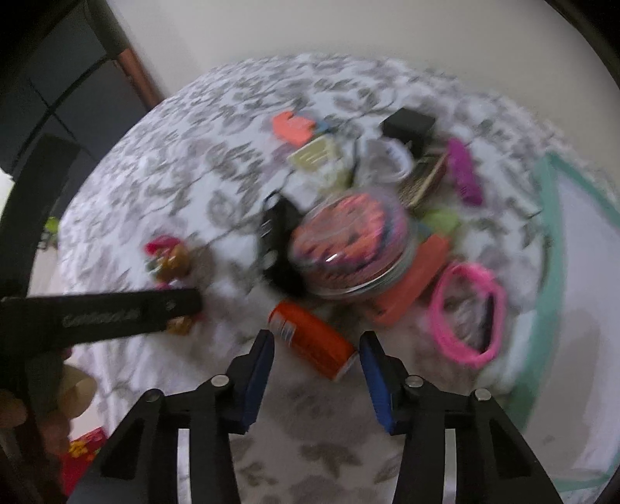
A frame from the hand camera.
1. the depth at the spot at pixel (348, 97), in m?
Close to 0.242m.
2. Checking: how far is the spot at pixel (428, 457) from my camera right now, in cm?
4.1cm, roughly.
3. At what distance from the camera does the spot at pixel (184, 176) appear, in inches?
Approximately 9.3in.
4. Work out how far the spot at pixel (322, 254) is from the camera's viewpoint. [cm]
It's roughly 12.2cm from the lens.
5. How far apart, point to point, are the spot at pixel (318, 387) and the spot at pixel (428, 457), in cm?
It comes to 9.5cm.
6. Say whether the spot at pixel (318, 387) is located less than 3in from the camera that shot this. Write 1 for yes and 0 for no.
0
